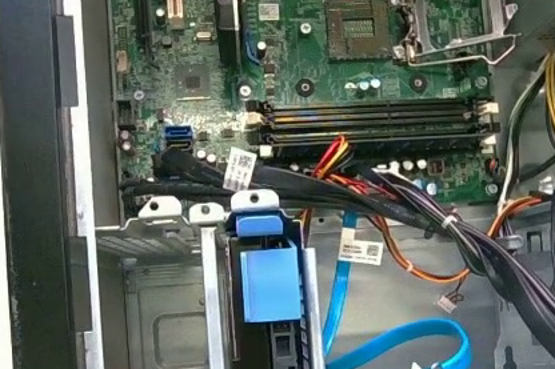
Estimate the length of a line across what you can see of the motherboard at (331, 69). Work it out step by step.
True size ≈ 24.2 cm
Edges: (114, 69), (488, 69)
Apparent size = 488 - 114 = 374 px
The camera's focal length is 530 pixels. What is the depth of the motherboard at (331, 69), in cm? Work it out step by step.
Depth = focal length · true size / apparent size = 530 · 24.2 / 374 = 34.3 cm
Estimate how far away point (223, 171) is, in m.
0.27
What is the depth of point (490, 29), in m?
0.33
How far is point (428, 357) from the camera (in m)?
0.36
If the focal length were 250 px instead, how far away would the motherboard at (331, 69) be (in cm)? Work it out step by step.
Depth = focal length · true size / apparent size = 250 · 24.2 / 374 = 16.2 cm
